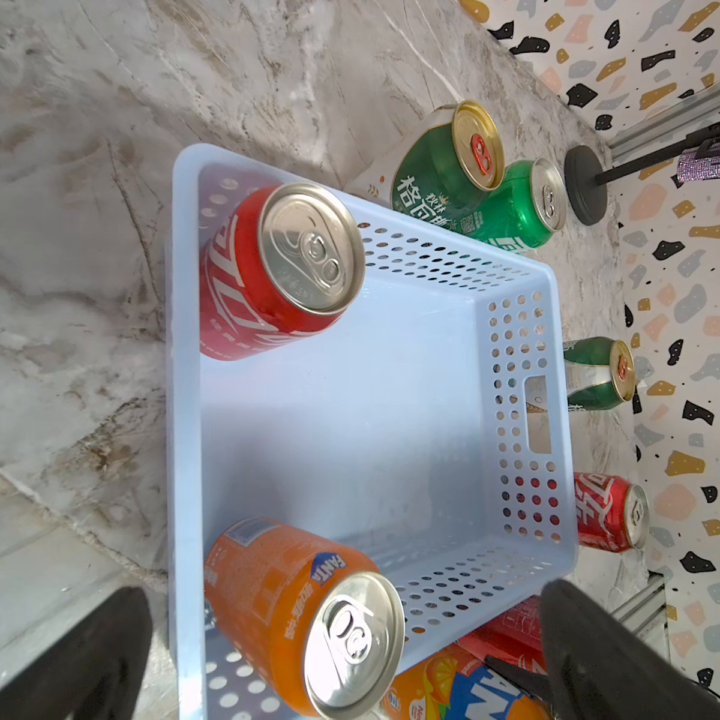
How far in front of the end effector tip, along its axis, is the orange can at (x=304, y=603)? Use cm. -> 4.6 cm
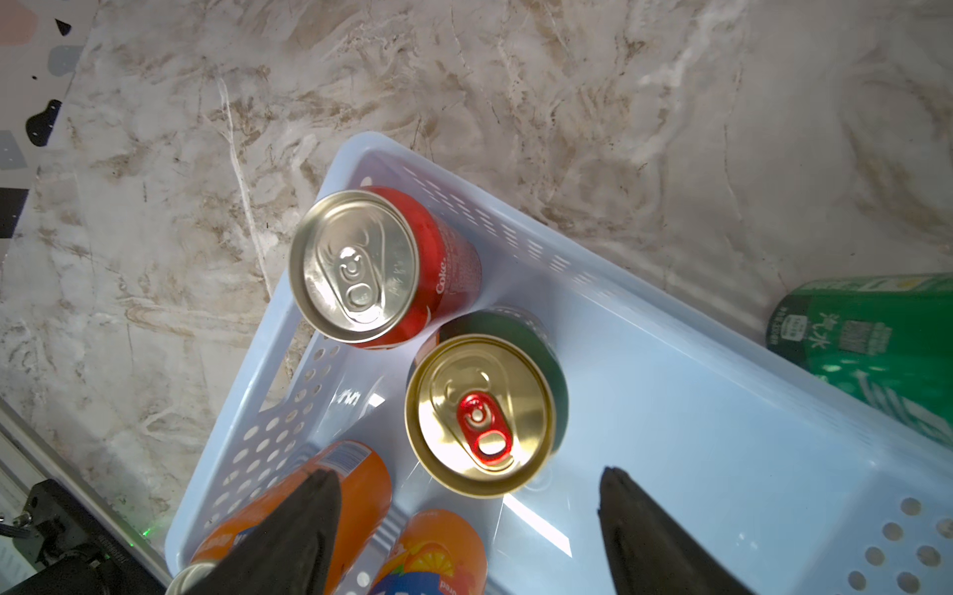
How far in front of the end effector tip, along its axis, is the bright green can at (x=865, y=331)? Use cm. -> 5.7 cm
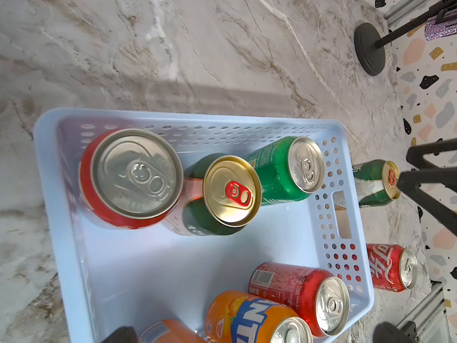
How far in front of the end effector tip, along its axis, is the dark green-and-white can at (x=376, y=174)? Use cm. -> 25.4 cm
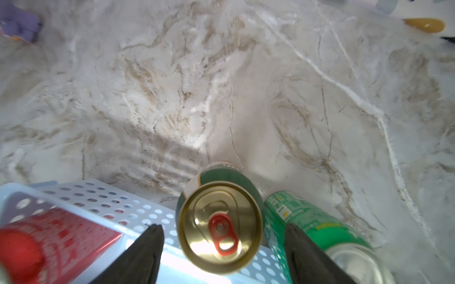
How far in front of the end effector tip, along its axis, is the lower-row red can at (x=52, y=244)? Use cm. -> 0.9 cm
